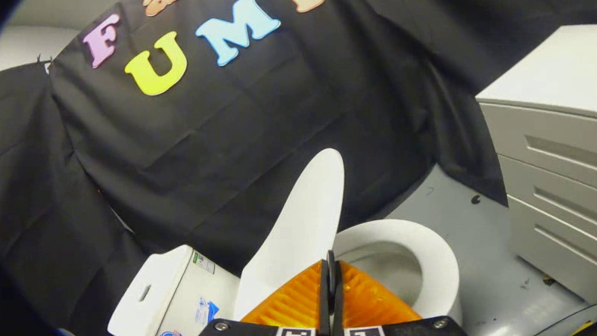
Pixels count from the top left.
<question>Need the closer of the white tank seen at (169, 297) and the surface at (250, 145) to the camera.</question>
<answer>The white tank seen at (169, 297).</answer>
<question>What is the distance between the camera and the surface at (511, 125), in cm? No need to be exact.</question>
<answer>Somewhere near 24 cm.</answer>
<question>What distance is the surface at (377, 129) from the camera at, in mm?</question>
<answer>1140 mm or so.</answer>
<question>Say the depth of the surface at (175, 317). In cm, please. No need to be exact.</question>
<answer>Its depth is about 32 cm.</answer>
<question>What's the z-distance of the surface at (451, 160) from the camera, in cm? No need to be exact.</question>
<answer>It's about 102 cm away.</answer>
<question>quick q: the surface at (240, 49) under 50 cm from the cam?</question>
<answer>no</answer>
